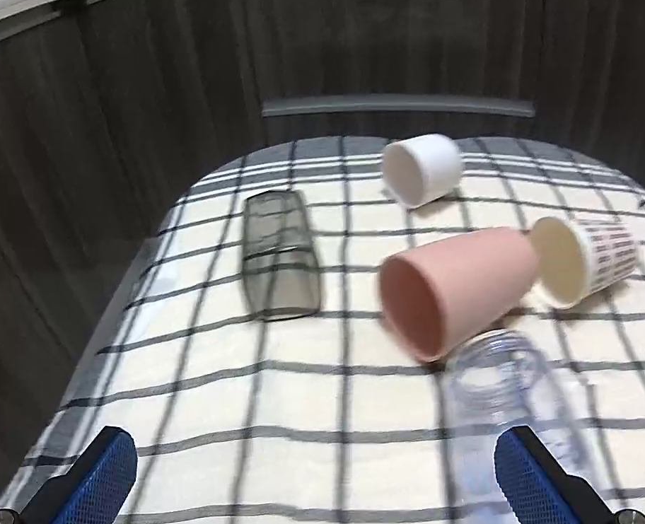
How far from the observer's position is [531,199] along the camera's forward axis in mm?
427

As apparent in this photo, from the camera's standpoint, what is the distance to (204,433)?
248 millimetres

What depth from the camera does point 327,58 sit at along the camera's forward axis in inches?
31.39

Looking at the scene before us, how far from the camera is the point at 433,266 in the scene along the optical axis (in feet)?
0.824

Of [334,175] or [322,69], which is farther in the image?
[322,69]

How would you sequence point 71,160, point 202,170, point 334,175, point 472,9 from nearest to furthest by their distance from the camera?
1. point 334,175
2. point 472,9
3. point 71,160
4. point 202,170

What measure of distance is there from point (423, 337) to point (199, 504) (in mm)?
179

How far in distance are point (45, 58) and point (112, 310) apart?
23.53 inches

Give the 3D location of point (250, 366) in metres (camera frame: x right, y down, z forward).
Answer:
(-0.049, 0.071, 0.290)

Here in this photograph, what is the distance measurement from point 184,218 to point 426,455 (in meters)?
0.342

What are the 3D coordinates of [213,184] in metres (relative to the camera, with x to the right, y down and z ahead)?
(-0.129, -0.094, 0.503)

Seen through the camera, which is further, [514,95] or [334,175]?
[514,95]

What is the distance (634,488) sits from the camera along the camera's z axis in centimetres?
18.6

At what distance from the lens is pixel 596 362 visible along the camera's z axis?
0.865ft

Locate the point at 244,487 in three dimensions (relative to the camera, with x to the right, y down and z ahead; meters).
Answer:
(-0.044, 0.126, 0.218)

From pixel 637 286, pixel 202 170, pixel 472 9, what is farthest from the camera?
pixel 202 170

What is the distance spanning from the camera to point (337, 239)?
39.5 centimetres

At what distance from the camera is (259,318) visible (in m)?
0.324

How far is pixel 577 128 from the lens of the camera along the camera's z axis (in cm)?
81.7

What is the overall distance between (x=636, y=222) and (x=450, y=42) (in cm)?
53.3

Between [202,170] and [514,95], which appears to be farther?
[202,170]

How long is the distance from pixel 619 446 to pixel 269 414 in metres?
0.229

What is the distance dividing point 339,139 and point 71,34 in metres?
0.669
